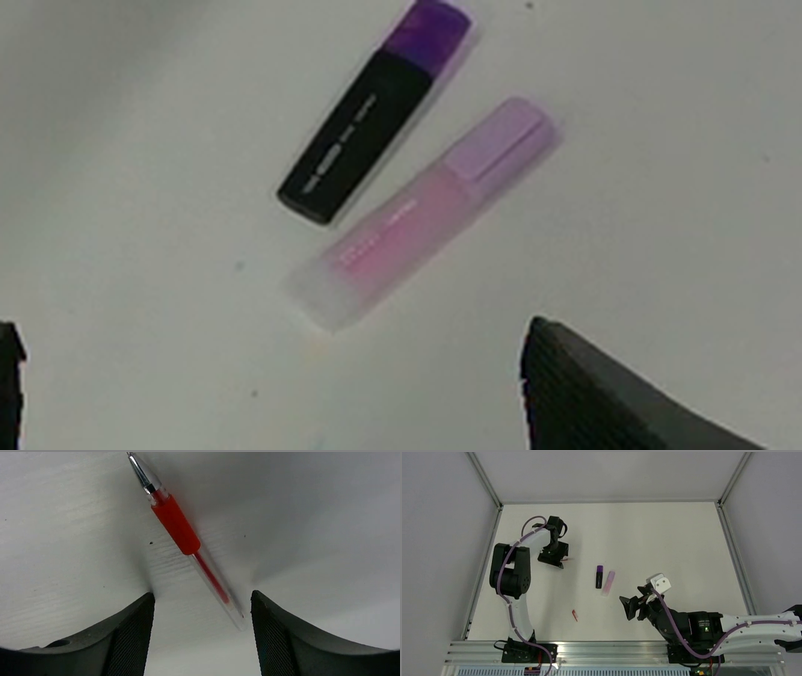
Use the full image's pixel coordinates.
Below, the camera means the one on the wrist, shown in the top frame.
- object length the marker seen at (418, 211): 11 centimeters
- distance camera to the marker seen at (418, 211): 42 centimeters
